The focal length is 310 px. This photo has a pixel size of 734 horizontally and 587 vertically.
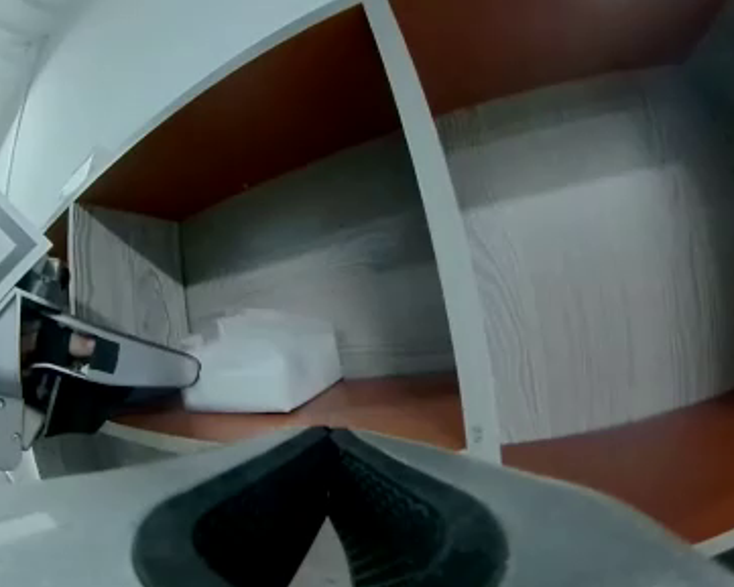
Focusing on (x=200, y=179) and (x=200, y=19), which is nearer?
(x=200, y=179)

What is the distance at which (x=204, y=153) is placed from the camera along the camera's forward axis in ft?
0.696

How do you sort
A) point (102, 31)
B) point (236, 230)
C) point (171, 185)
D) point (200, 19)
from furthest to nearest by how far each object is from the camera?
1. point (102, 31)
2. point (200, 19)
3. point (236, 230)
4. point (171, 185)

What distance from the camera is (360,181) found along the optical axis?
257 mm

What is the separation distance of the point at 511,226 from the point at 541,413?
14.2 centimetres

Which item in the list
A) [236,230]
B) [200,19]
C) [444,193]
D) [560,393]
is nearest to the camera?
[444,193]

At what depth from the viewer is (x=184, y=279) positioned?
0.329 meters

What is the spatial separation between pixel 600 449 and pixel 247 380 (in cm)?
24.1

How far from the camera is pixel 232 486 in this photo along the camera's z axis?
61mm

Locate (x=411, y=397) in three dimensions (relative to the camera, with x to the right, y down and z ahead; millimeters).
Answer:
(28, 64, 185)

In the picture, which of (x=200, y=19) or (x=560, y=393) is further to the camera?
(x=200, y=19)

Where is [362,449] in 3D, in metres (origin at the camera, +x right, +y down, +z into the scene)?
(-0.001, 0.052, 0.096)

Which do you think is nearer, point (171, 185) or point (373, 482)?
point (373, 482)

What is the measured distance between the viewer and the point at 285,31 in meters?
0.128

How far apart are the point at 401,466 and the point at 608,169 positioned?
24.8cm

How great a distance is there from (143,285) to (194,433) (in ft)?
0.661

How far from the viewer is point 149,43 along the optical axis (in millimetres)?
384

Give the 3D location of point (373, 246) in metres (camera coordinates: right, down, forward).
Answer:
(0.005, -0.039, 0.255)

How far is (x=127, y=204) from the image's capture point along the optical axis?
0.816ft

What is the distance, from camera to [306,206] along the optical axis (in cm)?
27.5

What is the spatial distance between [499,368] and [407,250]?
0.376 feet

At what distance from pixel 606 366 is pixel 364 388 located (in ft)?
0.589

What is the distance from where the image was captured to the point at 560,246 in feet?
0.680
